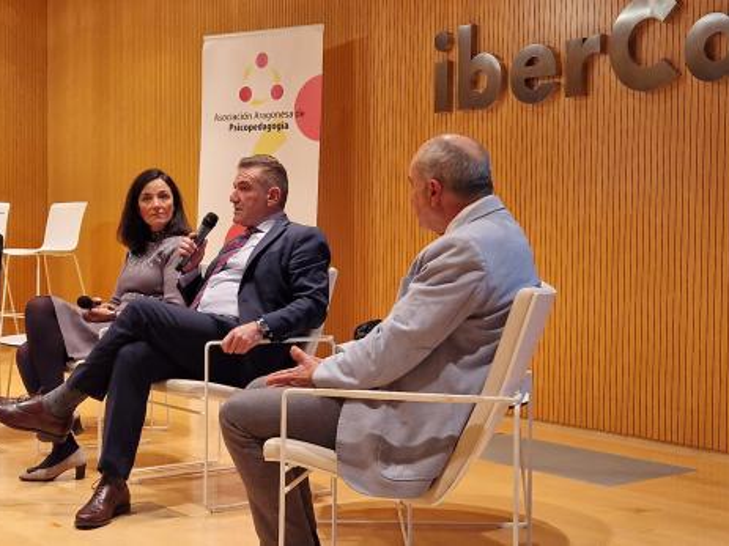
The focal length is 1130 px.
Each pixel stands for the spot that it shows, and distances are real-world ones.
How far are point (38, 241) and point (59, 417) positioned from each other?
20.2 feet

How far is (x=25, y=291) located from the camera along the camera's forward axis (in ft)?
31.6

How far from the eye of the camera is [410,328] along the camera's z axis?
8.38 feet

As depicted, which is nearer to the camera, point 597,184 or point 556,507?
point 556,507

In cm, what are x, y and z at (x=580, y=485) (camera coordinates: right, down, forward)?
(82, 81, 430)

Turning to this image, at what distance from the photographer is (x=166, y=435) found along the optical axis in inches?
211

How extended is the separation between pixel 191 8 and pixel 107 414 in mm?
4874

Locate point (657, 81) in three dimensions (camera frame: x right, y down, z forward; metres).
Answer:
(1.29, -0.85, 5.01)

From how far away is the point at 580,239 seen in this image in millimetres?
5426

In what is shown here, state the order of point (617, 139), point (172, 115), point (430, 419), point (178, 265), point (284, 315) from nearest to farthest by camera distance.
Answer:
point (430, 419) < point (284, 315) < point (178, 265) < point (617, 139) < point (172, 115)

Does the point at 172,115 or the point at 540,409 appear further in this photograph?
the point at 172,115

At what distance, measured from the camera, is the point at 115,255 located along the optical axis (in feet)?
28.4

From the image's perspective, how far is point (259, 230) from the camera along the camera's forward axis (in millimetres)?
4059

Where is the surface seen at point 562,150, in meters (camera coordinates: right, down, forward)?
(0.96, -0.59, 5.48)

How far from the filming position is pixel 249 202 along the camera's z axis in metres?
4.00

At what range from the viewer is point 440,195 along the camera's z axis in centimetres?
274

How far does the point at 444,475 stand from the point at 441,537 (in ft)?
3.36

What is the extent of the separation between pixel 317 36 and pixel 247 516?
350 centimetres

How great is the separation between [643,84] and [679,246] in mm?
744

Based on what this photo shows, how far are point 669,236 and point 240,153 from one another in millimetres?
2876

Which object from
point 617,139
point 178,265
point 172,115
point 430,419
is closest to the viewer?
point 430,419

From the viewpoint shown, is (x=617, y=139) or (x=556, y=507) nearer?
(x=556, y=507)

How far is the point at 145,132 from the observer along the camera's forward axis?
27.4 feet
